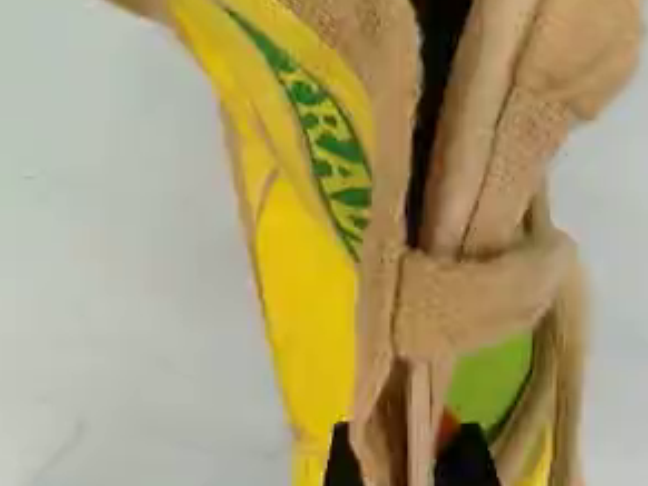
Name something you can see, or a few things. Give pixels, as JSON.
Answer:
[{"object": "bag", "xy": [295, 244]}]

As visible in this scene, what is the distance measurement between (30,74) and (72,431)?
32.5 cm

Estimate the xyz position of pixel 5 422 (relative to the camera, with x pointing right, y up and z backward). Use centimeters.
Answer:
(-30.7, -17.7, -55.3)

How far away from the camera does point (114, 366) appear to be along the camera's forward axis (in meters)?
0.536

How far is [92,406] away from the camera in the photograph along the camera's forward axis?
21.35 inches

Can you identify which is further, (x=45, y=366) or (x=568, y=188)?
(x=45, y=366)

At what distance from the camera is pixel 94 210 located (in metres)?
0.524

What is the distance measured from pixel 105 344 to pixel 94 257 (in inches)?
3.23

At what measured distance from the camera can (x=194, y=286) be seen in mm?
521

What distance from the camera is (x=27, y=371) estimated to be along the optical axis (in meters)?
0.545

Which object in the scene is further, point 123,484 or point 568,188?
point 123,484

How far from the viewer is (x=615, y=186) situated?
47.2 cm

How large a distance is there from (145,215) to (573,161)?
0.390 m

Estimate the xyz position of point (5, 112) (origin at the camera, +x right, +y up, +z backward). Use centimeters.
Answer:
(-26.8, 10.7, -52.5)

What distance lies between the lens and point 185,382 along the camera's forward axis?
1.740ft

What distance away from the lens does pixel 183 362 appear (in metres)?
0.529

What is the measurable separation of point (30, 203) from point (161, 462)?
268 mm
